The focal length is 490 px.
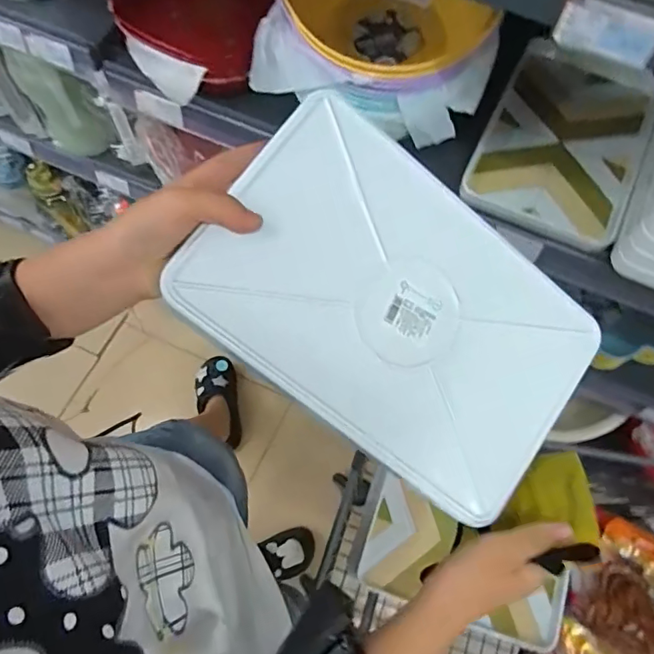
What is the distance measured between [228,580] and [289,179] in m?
0.307

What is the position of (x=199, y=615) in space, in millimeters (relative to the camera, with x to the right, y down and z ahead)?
(-85, 194, 319)

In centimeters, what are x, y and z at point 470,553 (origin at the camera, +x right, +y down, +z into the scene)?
(10.3, 16.4, 34.0)

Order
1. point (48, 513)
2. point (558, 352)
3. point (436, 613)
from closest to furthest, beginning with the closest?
point (48, 513)
point (436, 613)
point (558, 352)

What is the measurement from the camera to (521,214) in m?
0.627

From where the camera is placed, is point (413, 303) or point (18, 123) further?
point (18, 123)

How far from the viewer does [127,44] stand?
66.5cm

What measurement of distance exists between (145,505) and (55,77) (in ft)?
2.646

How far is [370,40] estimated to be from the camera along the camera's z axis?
0.645m

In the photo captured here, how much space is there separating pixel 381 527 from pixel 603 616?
33.6 centimetres

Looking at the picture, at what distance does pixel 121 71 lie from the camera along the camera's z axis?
28.64 inches

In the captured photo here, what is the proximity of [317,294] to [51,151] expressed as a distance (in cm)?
95.8

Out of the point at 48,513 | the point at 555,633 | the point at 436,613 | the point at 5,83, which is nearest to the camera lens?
the point at 48,513

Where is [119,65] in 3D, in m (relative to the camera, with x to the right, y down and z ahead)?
(-0.285, -0.357, 0.725)

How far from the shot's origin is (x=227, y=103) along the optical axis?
0.694 metres

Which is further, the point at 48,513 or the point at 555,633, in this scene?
the point at 555,633

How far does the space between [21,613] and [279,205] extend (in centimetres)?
26.1

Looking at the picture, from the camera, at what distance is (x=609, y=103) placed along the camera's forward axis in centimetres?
71.3

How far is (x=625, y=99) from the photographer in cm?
70.7

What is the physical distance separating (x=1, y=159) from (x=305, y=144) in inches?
43.48

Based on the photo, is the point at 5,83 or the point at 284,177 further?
the point at 5,83

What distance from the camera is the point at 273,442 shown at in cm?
128.9

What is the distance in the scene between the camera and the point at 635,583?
2.311 feet
